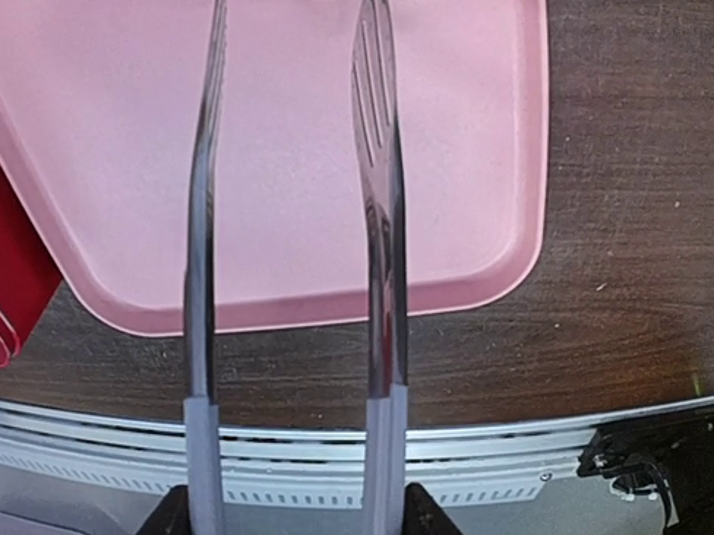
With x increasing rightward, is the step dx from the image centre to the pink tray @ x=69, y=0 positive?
no
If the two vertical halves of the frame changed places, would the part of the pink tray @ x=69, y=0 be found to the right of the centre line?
yes
